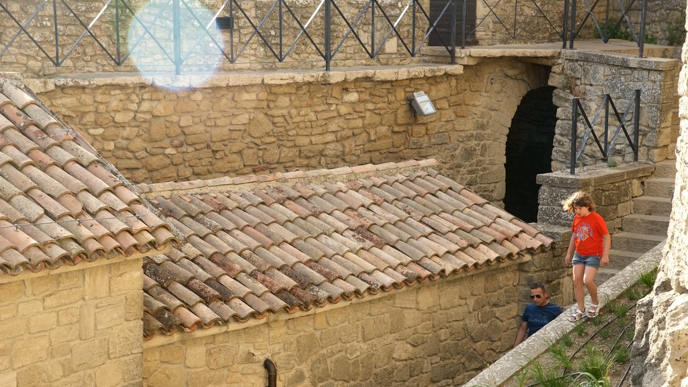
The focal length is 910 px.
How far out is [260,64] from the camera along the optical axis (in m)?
10.3

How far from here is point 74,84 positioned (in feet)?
26.5

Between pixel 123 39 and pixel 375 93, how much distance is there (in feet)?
9.13

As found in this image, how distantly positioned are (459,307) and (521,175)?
673cm

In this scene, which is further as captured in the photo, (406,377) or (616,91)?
(616,91)

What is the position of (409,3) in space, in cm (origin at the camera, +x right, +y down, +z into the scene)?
(76, -222, 1057)

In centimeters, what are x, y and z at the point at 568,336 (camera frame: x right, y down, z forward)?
(167, 106, 675)

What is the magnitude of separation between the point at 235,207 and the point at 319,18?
149 inches

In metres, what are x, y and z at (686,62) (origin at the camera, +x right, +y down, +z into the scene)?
(1.83, -0.70, 4.84)

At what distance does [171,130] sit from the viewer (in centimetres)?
880

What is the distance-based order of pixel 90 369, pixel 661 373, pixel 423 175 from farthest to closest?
pixel 423 175
pixel 90 369
pixel 661 373

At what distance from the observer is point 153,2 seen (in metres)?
9.63

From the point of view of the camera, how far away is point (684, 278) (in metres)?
4.61

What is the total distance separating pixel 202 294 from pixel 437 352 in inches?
97.8

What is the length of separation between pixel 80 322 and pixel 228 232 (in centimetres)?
202

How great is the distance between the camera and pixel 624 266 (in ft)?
31.1

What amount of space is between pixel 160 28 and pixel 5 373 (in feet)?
17.7

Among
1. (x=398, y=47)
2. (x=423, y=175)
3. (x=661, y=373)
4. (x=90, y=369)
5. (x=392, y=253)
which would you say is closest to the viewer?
(x=661, y=373)

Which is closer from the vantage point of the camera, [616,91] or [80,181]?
[80,181]

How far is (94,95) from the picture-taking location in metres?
8.25

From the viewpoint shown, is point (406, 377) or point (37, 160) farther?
point (406, 377)

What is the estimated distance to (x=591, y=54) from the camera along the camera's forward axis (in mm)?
10945

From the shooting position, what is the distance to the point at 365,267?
7.29 metres
